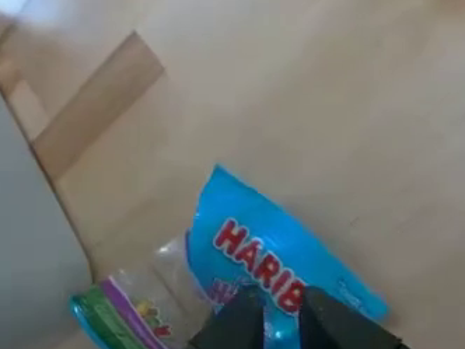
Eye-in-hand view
If this photo were printed across a two-page spread, which page would the green-purple packet at [121, 318] be on, left or right?
Options: left | right
left
If a box is put right beside the blue Haribo packet at [276, 255] on its right-hand side in the picture, is it horizontally closer to the green-purple packet at [121, 318] than the blue Haribo packet at [276, 255] is?
Options: no | yes
no
